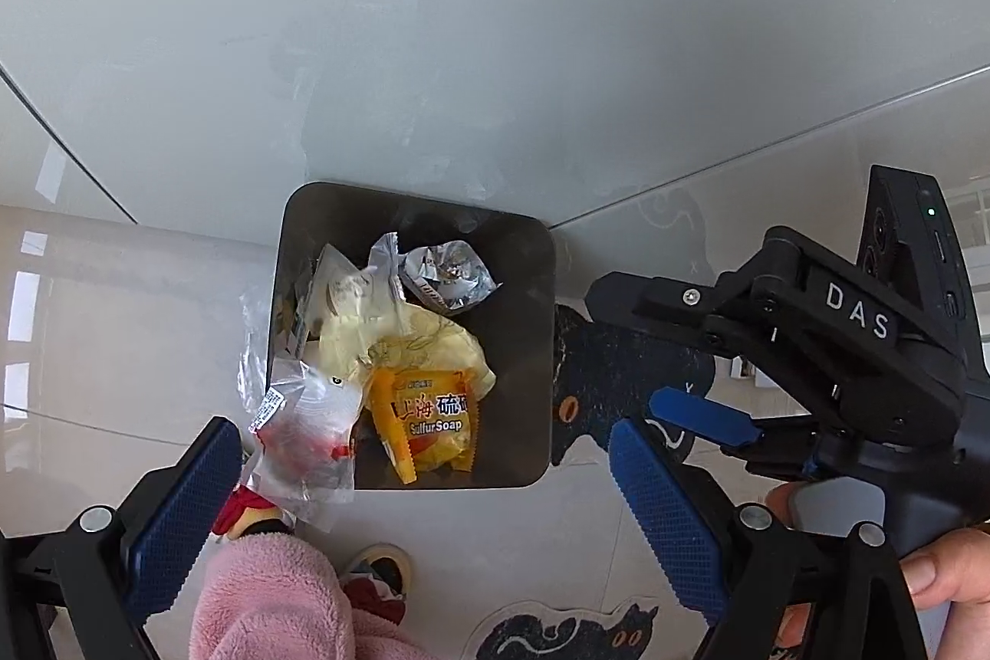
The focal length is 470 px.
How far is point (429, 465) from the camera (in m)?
0.300
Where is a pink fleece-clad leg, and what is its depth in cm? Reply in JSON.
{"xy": [306, 655], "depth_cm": 33.6}
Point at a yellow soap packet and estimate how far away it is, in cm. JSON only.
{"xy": [429, 421], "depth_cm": 30.9}
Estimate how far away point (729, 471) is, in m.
0.914
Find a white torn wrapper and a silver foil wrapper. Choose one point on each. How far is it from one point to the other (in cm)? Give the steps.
White torn wrapper: pixel (352, 287), depth ≈ 30.9 cm
Silver foil wrapper: pixel (448, 275), depth ≈ 36.3 cm
Offset in the image plane ≈ 6.6 cm
Depth offset = 36.3 − 30.9 = 5.4 cm
Total distance = √(offset in the image plane² + depth offset²) = √(6.6² + 5.4²) = 8.5 cm
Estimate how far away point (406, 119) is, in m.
0.216
